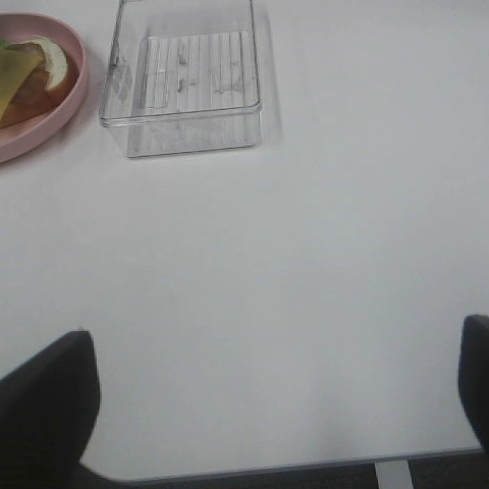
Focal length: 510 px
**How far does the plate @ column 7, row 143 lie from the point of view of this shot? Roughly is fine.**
Approx. 43 centimetres

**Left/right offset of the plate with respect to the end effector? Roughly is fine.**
Left: 21 centimetres

